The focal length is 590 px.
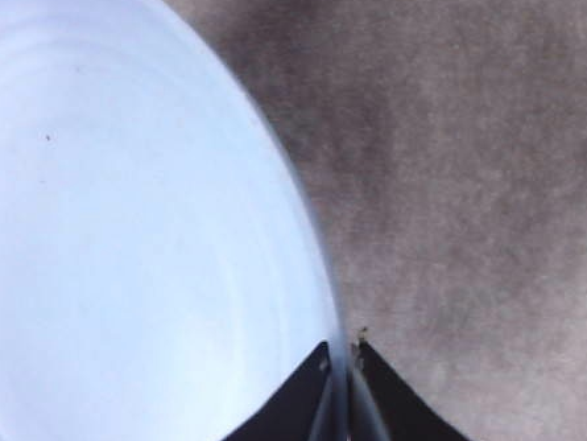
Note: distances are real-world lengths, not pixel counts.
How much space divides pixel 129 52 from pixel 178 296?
69 mm

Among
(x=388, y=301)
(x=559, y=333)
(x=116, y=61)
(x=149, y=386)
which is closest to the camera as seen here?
(x=116, y=61)

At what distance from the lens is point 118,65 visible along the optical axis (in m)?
0.165

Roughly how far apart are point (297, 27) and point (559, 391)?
187 mm

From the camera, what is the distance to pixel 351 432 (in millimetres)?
118

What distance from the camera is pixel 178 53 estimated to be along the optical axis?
6.00 inches

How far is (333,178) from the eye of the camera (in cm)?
25.9

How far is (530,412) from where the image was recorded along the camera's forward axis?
213 mm

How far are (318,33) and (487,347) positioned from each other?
15.2cm

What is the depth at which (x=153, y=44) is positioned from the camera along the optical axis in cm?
15.5

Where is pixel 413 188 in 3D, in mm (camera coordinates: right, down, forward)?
(49, -13, 240)

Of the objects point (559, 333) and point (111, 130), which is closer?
point (111, 130)

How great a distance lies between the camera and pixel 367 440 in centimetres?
10.1

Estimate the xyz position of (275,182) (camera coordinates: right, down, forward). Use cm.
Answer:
(-0.5, -0.9, 14.9)

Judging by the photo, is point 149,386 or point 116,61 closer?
point 116,61

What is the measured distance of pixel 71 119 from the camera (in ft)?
0.592

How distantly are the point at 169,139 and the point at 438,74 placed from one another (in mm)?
121

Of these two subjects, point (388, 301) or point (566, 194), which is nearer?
point (566, 194)

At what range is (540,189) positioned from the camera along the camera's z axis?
0.215 meters

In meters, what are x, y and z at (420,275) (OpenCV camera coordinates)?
(0.051, 0.022, 0.237)

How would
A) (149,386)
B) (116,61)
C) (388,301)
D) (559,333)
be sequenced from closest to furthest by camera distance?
(116,61), (149,386), (559,333), (388,301)

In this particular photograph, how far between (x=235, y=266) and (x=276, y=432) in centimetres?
8.0

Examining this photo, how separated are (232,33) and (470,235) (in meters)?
0.149
